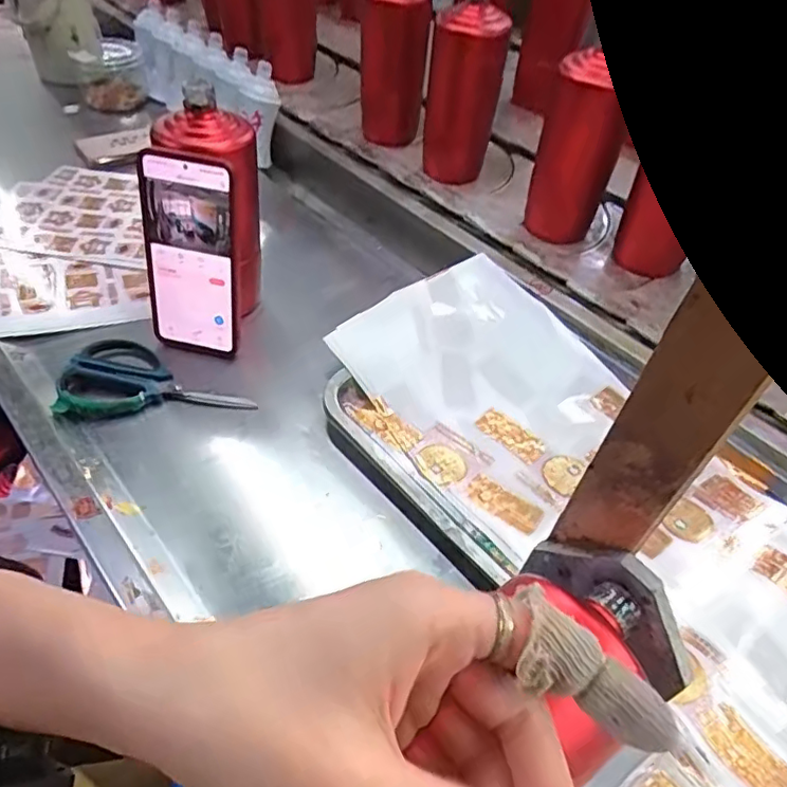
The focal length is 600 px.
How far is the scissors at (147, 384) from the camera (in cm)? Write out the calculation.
Edges: (54, 416), (252, 401)
Physical span across the view ≈ 17.3 cm
Span in the image = √((252 - 54)² + (416 - 401)²) = 199 px
Depth = focal length · physical span / span in the image = 600 · 17.3 / 199 = 52.2 cm
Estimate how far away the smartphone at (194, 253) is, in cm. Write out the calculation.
Edges: (181, 154), (194, 351)
Physical span across the view ≈ 16.9 cm
Span in the image = √((194 - 181)² + (351 - 154)²) = 197 px
Depth = focal length · physical span / span in the image = 600 · 16.9 / 197 = 51.5 cm
